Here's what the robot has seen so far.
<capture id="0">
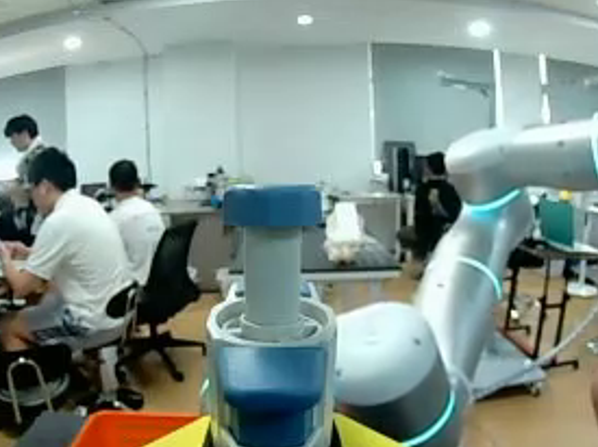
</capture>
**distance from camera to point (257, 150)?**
about 17.1 ft

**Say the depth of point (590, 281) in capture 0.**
about 12.8 ft

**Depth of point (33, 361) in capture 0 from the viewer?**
about 3.6 ft

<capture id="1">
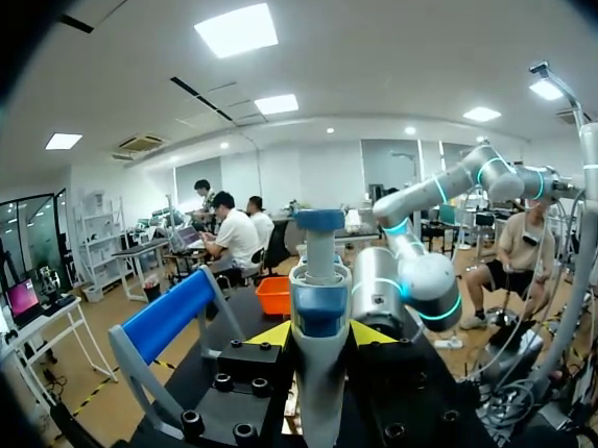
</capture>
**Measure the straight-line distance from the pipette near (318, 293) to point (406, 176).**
about 19.9 ft

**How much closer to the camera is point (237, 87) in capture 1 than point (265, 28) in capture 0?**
7.2 ft

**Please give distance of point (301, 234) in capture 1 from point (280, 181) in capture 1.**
about 5.9 ft

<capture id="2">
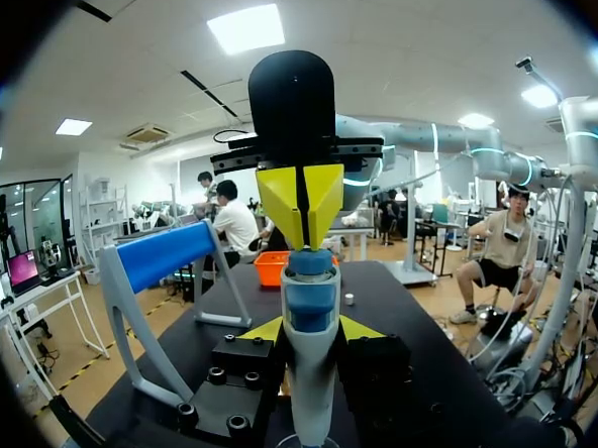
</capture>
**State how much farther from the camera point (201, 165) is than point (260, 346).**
about 18.4 ft

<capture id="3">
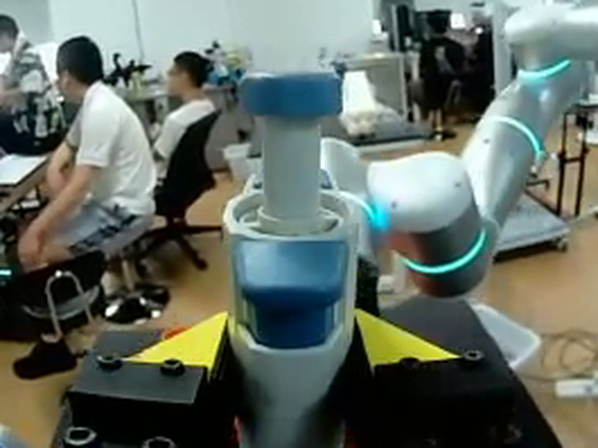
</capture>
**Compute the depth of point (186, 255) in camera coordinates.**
about 9.1 ft

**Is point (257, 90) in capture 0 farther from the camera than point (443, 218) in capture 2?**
yes

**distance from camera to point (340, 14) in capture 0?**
about 13.3 ft

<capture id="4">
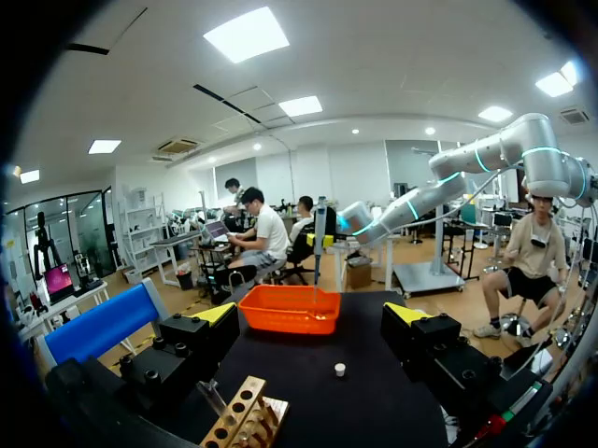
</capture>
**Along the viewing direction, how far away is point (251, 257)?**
about 6.5 ft

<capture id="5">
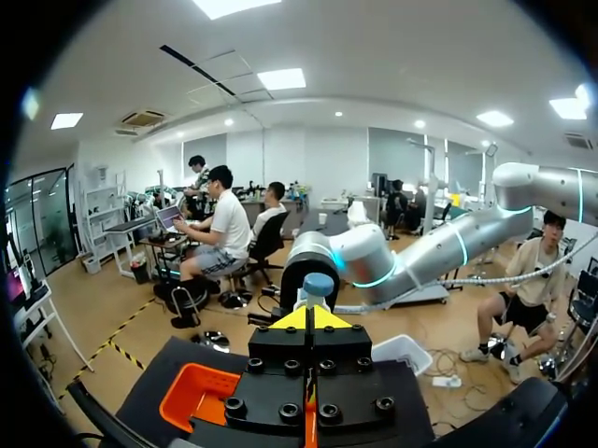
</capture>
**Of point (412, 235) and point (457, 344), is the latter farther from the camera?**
no

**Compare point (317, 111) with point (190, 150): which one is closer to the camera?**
point (317, 111)

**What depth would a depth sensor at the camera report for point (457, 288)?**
about 6.1 ft

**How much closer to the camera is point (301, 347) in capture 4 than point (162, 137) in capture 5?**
10.1 ft

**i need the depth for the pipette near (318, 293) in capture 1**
about 0.3 ft

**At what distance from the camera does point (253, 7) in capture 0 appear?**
about 12.4 ft

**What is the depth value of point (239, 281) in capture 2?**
about 2.6 ft

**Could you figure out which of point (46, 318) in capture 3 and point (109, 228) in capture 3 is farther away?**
point (109, 228) in capture 3

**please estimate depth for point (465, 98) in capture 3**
about 14.3 ft

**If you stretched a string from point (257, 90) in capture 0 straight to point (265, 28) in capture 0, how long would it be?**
about 2.6 ft

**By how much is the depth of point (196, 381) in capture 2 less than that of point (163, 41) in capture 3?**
15.0 ft

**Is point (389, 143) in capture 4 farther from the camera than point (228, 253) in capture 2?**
yes

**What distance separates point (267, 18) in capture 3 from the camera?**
about 16.0 ft

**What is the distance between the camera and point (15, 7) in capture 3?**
about 14.9 ft

